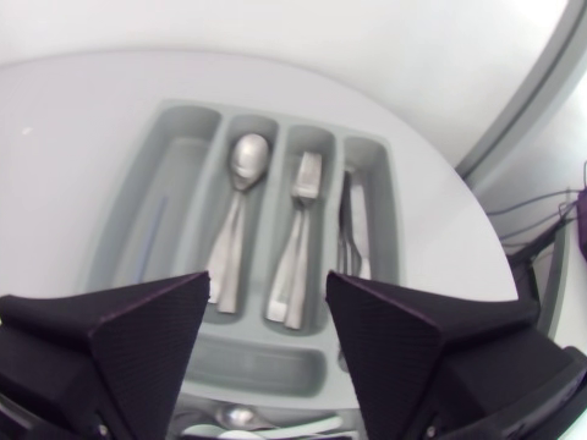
Checking: how far is the surface at [217, 92] from the surface at [424, 102]? Round it. Use a full sentence.
Answer: The actual distance between the surface at [217, 92] and the surface at [424, 102] is close to 46 centimeters.
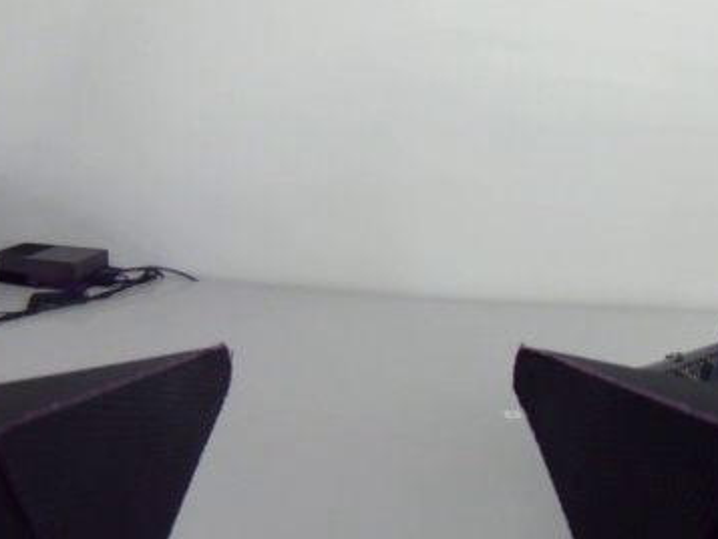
Checking: how far is the surface at [670, 186] from the surface at [143, 455]? Round it. Use a full sentence.
Answer: The actual distance between the surface at [670, 186] and the surface at [143, 455] is close to 95 centimeters.
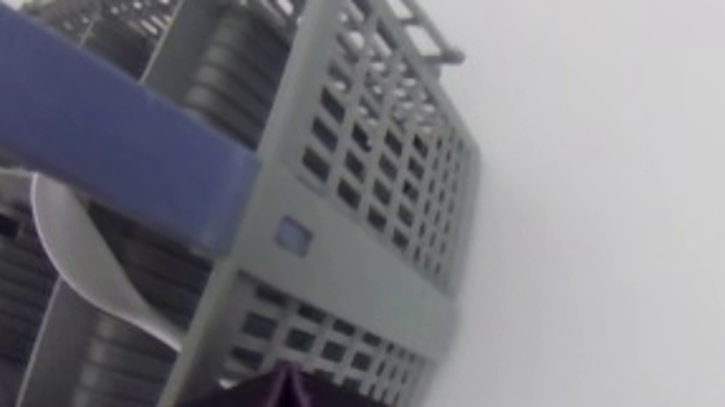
Checking: how far is the surface at [380, 165] from the surface at [64, 327]? Round it. Use a full sentence.
Answer: The actual distance between the surface at [380, 165] and the surface at [64, 327] is close to 9 centimeters.
